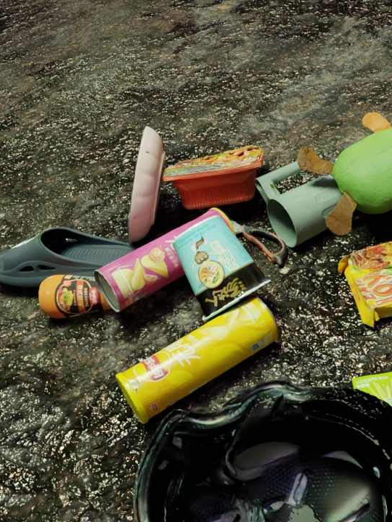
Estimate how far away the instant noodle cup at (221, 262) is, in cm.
92.5
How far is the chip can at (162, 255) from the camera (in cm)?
98.7
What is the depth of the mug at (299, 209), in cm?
103.9
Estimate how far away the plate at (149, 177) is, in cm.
109.5
